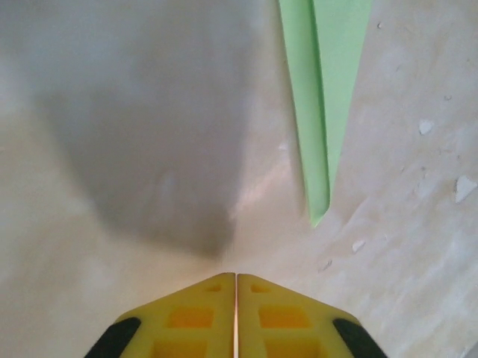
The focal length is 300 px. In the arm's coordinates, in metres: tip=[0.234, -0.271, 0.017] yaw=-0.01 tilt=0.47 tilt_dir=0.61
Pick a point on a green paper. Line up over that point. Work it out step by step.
Green paper: at (324, 30)
Spot straight below the gripper: (229, 279)
Error right in the picture ≈ 0.030 m
Error up in the picture ≈ 0.082 m
Picture right, in the arm's axes = (cos(yaw), sin(yaw)) = (cos(-0.01), sin(-0.01)) = (1.000, -0.010)
Picture up, in the arm's axes = (-sin(yaw), cos(yaw)) = (0.010, 1.000)
Move = error right * picture right + error up * picture up = 0.030 * (1.000, -0.010) + 0.082 * (0.010, 1.000) = (0.031, 0.082) m
Target = tip + move = (0.234, -0.271) + (0.031, 0.082) = (0.265, -0.189) m
Distance to move = sqrt(0.031^2 + 0.082^2) = 0.088 m
Lined up to begin with (within 0.02 m)? 0.088 >= 0.02, so no
